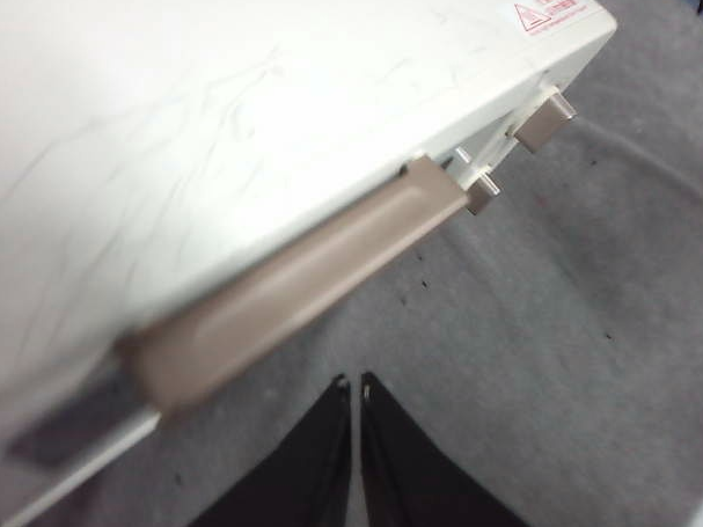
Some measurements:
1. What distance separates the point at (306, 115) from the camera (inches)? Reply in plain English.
Measured from the camera, the point at (306, 115) is 7 inches away.
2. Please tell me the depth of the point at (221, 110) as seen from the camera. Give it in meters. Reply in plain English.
From where the picture was taken, the point at (221, 110) is about 0.18 meters away.
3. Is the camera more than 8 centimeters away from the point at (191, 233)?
yes
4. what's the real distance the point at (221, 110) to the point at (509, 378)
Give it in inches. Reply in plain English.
The point at (221, 110) and the point at (509, 378) sit about 12 inches from each other.
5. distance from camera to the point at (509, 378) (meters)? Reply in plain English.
The estimated depth of the point at (509, 378) from the camera is 0.40 meters.
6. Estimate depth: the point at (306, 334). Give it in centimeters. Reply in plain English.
The distance from the camera to the point at (306, 334) is 37 centimeters.
